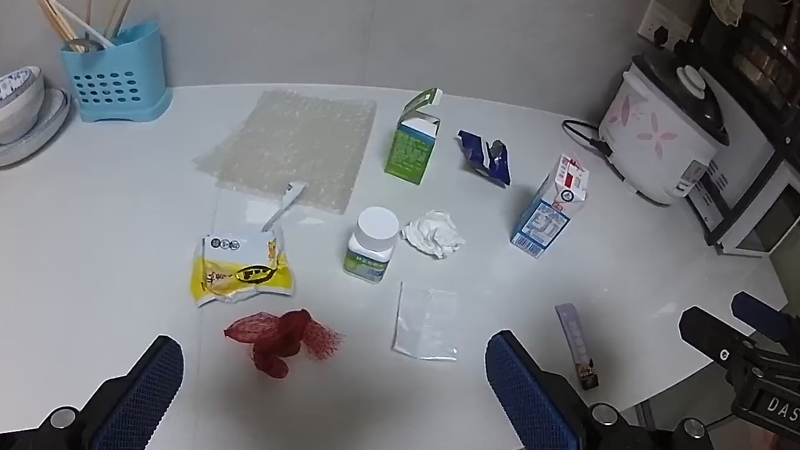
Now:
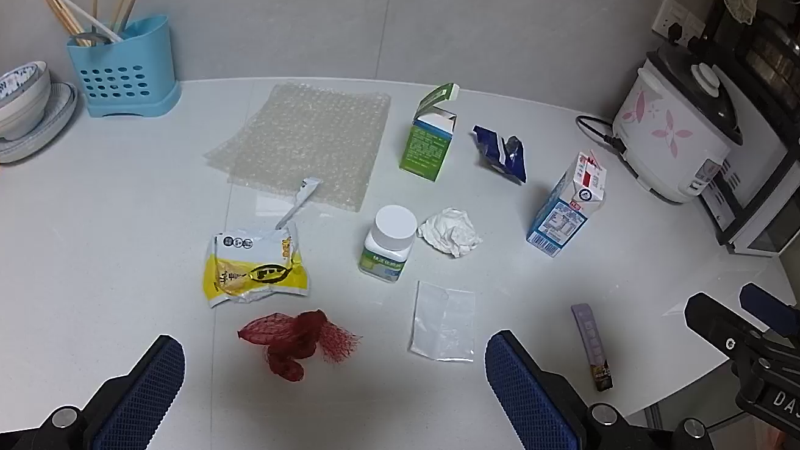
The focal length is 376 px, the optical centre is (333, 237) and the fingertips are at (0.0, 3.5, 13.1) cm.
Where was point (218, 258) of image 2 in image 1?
[205, 259]
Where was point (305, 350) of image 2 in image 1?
[290, 349]
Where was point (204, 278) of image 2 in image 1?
[191, 279]
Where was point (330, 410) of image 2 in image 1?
[314, 407]
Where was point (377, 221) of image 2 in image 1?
[360, 223]
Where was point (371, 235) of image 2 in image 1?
[354, 236]
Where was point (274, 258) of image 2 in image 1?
[259, 259]
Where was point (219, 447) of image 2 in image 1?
[205, 444]
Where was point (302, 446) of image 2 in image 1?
[288, 443]
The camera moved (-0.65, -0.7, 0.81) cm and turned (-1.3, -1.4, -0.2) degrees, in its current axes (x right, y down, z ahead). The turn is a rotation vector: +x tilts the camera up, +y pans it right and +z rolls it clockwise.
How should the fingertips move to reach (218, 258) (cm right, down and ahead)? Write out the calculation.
Same point in image 1: (205, 259)
Lens distortion: small
Corrected for the turn = (205, 259) rotated by (1.3, 1.4, 0.2) degrees = (215, 250)
Shift in y = 250 - 258 = -8 px, too small to triangulate
Estimated depth ~ 34.4 cm
Right of the camera ~ -10.9 cm
Down from the camera ~ 1.9 cm
Offset = (right, down, depth) - fingertips = (-10.9, 1.9, 34.4) - (0.0, 3.5, 13.1) = (-10.9, -1.6, 21.3) cm
Between the fingers? no
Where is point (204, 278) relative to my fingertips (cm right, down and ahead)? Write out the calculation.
Same point in image 1: (191, 279)
Lens distortion: small
Corrected for the turn = (191, 279) rotated by (1.3, 1.4, 0.2) degrees = (202, 270)
Shift in y = 270 - 278 = -8 px, too small to triangulate
Estimated depth ~ 33.4 cm
Right of the camera ~ -12.0 cm
Down from the camera ~ 3.8 cm
Offset = (right, down, depth) - fingertips = (-12.0, 3.8, 33.4) - (0.0, 3.5, 13.1) = (-12.0, 0.3, 20.3) cm
Between the fingers? no
